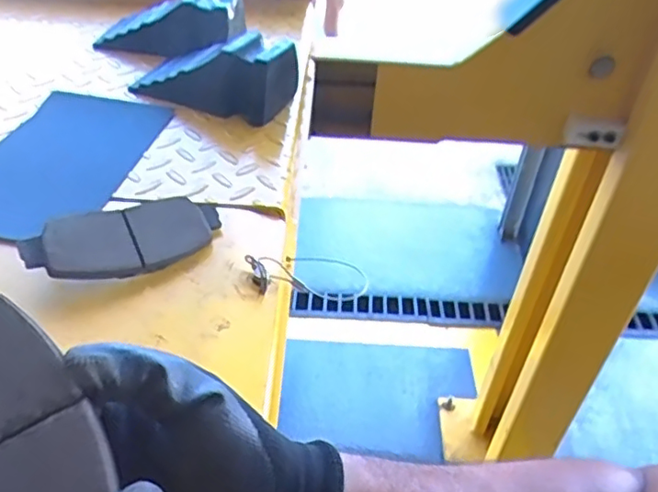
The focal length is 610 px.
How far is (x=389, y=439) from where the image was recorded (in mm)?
1777

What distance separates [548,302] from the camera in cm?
143.8

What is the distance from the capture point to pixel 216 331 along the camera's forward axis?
41.4 centimetres

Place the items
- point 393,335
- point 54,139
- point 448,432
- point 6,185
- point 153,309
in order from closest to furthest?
point 153,309
point 6,185
point 54,139
point 448,432
point 393,335

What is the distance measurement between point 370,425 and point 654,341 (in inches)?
45.08

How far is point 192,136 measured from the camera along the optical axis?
61.4 centimetres

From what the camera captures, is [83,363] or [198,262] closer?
[83,363]

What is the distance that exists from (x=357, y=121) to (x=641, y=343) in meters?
1.62

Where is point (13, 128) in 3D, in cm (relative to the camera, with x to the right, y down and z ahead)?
(-31.9, -12.0, 61.3)

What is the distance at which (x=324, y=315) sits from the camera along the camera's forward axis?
2.11 metres

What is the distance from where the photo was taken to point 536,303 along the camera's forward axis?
1.45 m

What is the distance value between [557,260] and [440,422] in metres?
0.67

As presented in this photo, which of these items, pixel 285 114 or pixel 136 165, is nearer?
pixel 136 165

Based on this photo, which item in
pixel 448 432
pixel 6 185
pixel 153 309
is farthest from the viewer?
pixel 448 432

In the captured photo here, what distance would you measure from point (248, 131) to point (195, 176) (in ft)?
0.30

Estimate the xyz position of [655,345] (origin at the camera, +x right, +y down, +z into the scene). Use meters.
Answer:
(1.177, 0.359, 2.181)

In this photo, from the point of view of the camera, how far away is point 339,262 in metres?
2.30

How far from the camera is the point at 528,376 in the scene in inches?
59.87

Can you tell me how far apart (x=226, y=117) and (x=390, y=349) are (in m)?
1.44

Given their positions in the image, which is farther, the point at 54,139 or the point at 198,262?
the point at 54,139

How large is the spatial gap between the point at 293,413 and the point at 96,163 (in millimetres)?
1291

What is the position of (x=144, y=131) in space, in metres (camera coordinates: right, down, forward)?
(-0.186, -0.116, 0.611)

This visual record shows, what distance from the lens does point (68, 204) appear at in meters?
0.51
